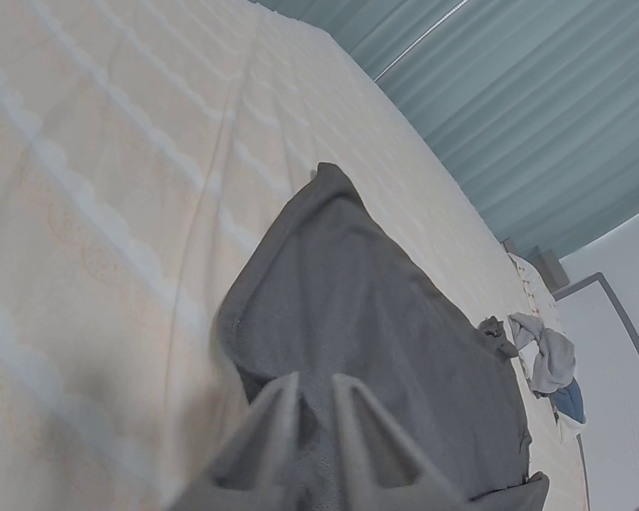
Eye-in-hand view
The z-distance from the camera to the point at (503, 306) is seventy-two centimetres.
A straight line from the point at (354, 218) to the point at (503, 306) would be sixty-seven centimetres long.
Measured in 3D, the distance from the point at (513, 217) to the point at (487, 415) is one hundred seventy centimetres.
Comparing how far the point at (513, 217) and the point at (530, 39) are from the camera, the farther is the point at (513, 217).
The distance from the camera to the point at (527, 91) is one hundred fifteen centimetres.
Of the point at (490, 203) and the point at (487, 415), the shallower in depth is the point at (487, 415).
